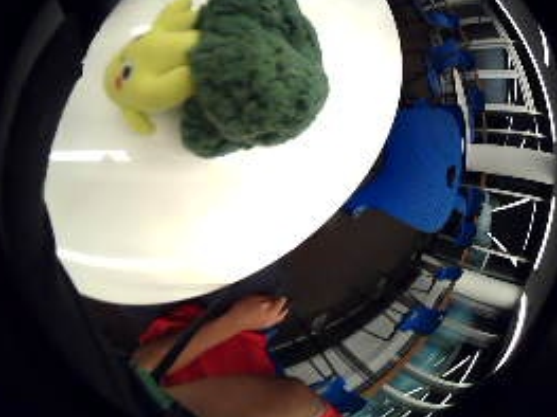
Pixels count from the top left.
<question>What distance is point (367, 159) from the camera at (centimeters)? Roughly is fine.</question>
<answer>21 centimeters</answer>
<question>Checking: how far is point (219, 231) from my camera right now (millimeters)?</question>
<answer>143 millimeters</answer>
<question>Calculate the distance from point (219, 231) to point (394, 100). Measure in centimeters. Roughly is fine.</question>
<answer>37 centimeters</answer>
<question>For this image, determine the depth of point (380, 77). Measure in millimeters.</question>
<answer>183 millimeters</answer>
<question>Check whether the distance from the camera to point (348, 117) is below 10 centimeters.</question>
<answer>no</answer>
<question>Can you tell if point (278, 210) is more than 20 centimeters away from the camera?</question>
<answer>no</answer>
